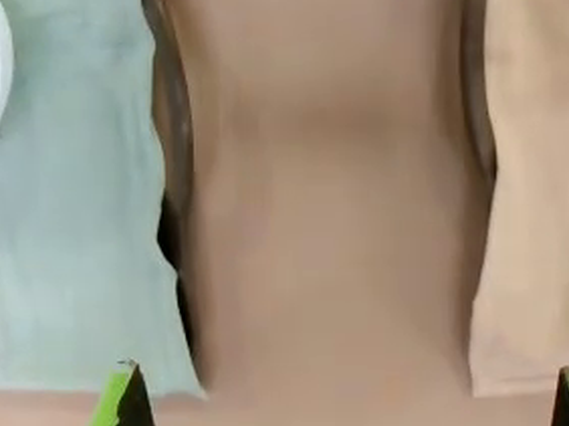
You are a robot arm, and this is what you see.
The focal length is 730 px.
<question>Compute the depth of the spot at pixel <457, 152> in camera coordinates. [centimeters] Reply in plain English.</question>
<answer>Relative to the camera, the spot at pixel <457, 152> sits at a depth of 33.0 cm.</answer>
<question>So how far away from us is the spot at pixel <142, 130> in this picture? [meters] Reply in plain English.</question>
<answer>Measured from the camera, the spot at pixel <142, 130> is 0.329 m away.</answer>
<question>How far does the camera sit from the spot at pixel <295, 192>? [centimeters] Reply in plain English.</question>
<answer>In camera coordinates, the spot at pixel <295, 192> has a depth of 34.6 cm.</answer>
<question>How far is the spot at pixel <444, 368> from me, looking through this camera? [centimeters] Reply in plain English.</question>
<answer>From the lens, the spot at pixel <444, 368> is about 37.5 cm away.</answer>
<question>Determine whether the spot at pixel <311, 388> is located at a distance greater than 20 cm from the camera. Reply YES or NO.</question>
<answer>YES.</answer>
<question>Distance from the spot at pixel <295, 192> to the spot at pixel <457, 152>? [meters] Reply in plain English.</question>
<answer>The segment joining the spot at pixel <457, 152> and the spot at pixel <295, 192> has a length of 0.078 m.</answer>
